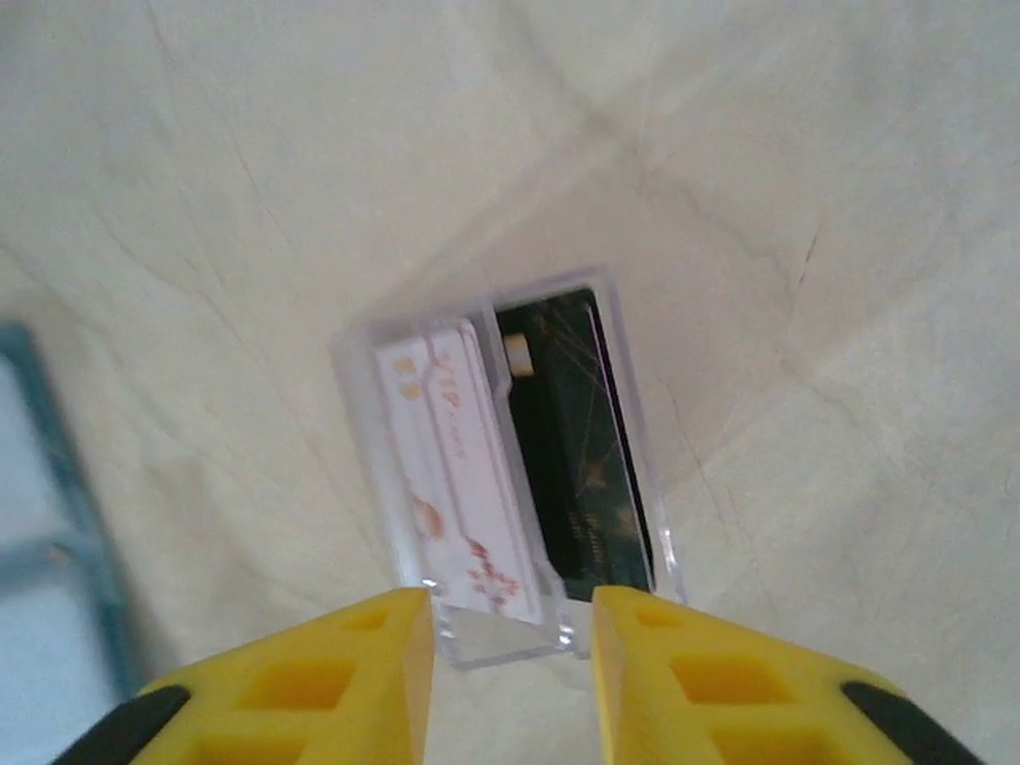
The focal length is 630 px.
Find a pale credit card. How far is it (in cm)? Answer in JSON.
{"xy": [443, 429], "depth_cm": 18.7}
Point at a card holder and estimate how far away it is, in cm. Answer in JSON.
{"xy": [494, 405], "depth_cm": 17.4}
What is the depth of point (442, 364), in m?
0.181
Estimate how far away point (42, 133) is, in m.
0.202
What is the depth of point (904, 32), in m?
0.227
